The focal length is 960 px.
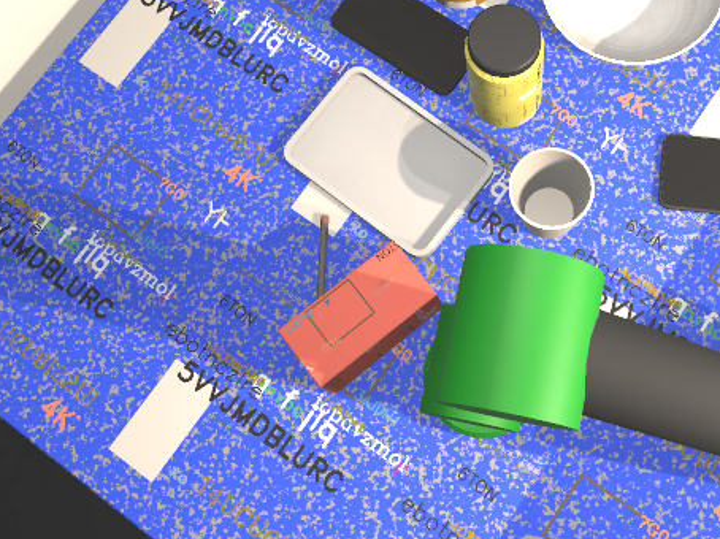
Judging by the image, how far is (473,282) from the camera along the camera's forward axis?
0.54m

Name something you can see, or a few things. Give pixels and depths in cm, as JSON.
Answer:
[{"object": "box", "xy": [360, 319], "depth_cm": 85.6}, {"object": "tray", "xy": [389, 162], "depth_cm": 95.6}]

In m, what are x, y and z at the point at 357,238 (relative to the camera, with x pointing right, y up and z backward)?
(-0.002, 0.031, -0.949)

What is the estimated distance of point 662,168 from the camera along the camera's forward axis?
2.968 feet

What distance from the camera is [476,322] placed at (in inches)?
20.61

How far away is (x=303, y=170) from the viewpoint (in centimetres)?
95.9

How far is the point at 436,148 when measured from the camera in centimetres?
95.1

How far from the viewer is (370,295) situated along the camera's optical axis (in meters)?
0.86

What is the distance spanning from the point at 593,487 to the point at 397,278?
10.34 inches

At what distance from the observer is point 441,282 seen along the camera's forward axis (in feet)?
3.04

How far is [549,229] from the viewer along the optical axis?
2.733ft

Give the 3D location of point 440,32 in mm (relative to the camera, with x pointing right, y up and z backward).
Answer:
(82, 244, -970)

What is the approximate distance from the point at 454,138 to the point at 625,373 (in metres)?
0.45
